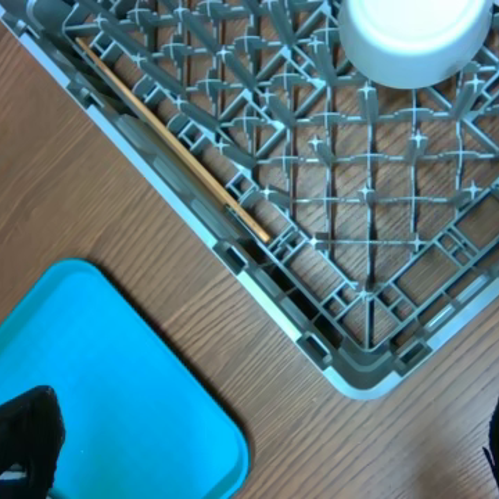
Q: If you pull the teal tray at column 154, row 445 toward the centre of the photo, on which side of it are you, right or left?
A: left B: right
A: B
Q: Suppose the small white cup at column 409, row 39 was the goal and the gripper had been traveling to the right as the camera sees it. Has it overshot or stopped short?
A: overshot B: stopped short
A: B
Q: If you swept your gaze across the photo from one side edge to the other, which edge, right or left, should you start from to reach the small white cup at column 409, row 39 as early as possible?
A: left B: right
A: B
